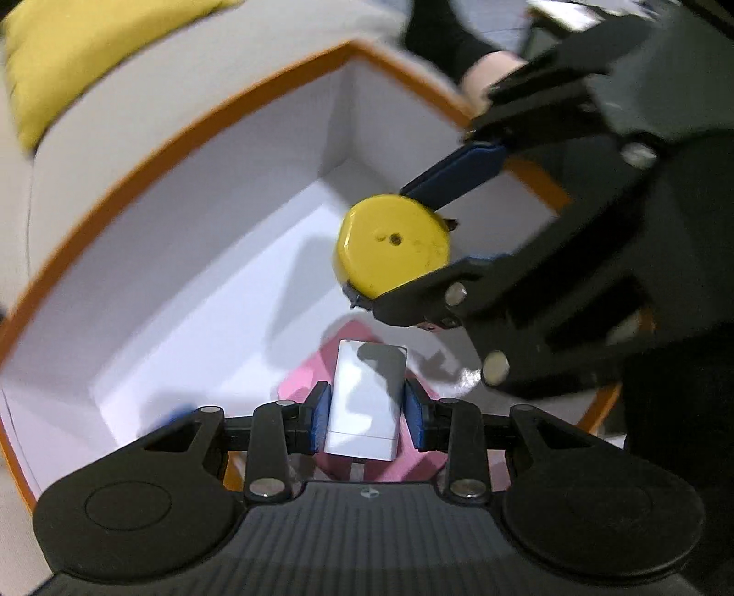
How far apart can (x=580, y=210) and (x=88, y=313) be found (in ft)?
0.697

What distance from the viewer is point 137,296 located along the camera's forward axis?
0.549 ft

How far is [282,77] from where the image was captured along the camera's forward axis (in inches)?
4.94

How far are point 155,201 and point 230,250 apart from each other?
0.275 ft

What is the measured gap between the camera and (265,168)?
0.566ft

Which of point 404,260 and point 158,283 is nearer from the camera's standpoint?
point 404,260

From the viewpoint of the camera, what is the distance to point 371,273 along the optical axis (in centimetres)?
10.9

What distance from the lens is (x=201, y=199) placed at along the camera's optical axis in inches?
6.06

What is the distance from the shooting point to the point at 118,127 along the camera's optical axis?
0.899 feet

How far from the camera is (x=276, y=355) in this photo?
201mm

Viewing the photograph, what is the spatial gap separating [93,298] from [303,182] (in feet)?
0.493

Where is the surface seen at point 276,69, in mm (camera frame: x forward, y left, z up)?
(283, 95, 257)

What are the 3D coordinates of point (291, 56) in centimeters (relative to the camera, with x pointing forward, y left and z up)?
(29.0, 8.3, 28.2)

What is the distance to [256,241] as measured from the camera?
21.7cm

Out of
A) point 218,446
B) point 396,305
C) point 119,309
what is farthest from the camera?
point 119,309

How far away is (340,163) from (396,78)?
0.093 metres

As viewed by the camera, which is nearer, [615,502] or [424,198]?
[615,502]

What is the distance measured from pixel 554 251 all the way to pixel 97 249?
0.564ft

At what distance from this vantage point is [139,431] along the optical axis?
0.607 ft

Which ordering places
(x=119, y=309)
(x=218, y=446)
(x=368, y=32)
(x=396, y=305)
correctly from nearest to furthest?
1. (x=218, y=446)
2. (x=396, y=305)
3. (x=119, y=309)
4. (x=368, y=32)

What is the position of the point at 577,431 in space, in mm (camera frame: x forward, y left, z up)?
(75, -57, -32)

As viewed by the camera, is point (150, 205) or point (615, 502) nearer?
point (615, 502)

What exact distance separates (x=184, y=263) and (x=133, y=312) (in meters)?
0.046
